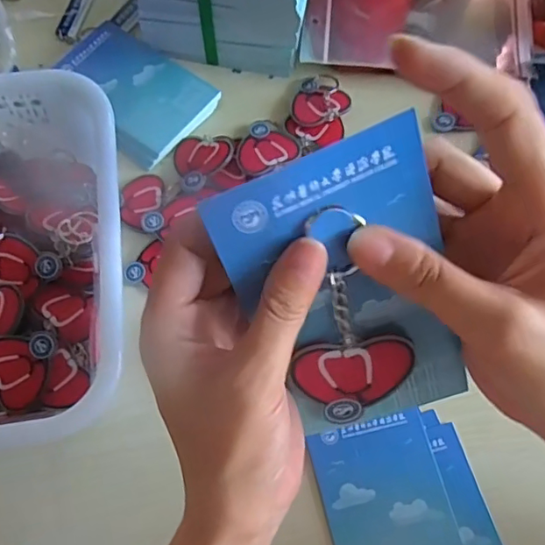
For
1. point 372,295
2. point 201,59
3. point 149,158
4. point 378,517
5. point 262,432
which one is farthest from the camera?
point 201,59

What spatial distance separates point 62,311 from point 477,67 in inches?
12.14

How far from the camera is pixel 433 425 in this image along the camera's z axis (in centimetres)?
36.8

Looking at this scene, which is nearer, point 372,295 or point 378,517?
point 372,295

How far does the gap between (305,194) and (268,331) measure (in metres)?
0.049

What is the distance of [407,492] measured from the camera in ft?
1.156

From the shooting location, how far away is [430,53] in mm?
176

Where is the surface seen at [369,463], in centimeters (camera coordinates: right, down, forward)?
(6.6, 13.0, 35.9)

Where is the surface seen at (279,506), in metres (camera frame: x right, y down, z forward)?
(0.003, 0.094, 0.209)

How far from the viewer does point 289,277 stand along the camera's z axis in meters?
0.191

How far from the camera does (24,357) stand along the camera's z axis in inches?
14.00

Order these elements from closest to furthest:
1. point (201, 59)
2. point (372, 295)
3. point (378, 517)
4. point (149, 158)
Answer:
point (372, 295) < point (378, 517) < point (149, 158) < point (201, 59)

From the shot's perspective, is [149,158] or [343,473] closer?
[343,473]

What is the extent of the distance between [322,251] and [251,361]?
46 millimetres

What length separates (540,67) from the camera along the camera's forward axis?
1.567 ft

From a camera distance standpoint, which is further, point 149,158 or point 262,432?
point 149,158

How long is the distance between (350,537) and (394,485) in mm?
45

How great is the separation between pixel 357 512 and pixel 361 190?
0.242 meters

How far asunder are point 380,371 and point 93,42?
428 millimetres

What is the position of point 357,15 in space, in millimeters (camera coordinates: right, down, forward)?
(81, -245, 546)

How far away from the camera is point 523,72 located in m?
0.481

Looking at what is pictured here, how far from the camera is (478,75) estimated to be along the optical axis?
17.8cm

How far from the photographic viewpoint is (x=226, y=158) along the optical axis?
1.474 feet
